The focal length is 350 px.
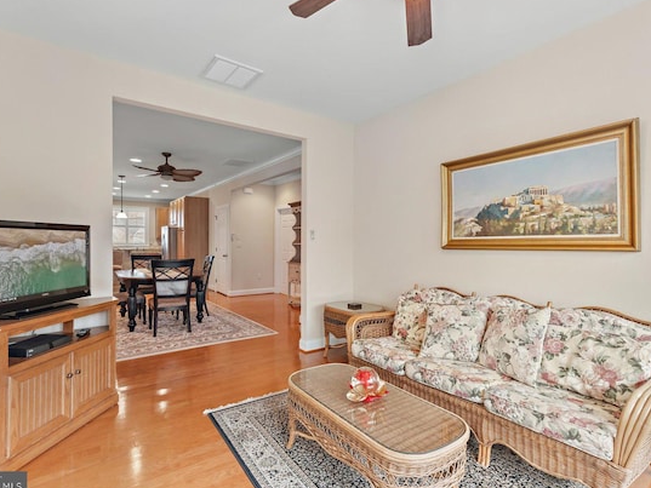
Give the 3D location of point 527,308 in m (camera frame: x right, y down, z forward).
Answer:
(1.40, 0.44, 2.42)

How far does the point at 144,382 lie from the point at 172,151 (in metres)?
3.76

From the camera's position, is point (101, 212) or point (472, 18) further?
point (101, 212)

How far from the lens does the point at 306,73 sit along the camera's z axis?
3.04 m

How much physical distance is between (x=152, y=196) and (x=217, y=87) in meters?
8.41

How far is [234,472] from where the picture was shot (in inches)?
74.7

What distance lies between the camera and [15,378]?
191cm

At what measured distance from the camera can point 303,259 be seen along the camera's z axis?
13.4 ft

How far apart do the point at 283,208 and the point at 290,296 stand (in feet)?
7.31

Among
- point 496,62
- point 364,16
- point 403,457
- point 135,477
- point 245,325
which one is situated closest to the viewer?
point 403,457

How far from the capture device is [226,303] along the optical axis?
23.2 feet

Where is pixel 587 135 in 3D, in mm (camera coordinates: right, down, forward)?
(1746, -728, 2306)

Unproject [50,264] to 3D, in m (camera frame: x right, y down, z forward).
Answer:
(-1.79, 0.13, 2.32)

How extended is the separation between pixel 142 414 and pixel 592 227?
11.0ft

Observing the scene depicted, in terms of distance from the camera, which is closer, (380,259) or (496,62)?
(496,62)

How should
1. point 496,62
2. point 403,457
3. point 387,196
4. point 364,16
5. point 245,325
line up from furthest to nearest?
point 245,325
point 387,196
point 496,62
point 364,16
point 403,457

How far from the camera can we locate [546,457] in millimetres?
1726

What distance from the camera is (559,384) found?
2018 millimetres

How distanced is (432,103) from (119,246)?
10.2 meters

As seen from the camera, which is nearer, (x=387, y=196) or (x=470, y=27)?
(x=470, y=27)

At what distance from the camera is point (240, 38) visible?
2.55 meters

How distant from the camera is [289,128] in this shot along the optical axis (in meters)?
3.83

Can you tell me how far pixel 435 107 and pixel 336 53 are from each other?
3.86ft
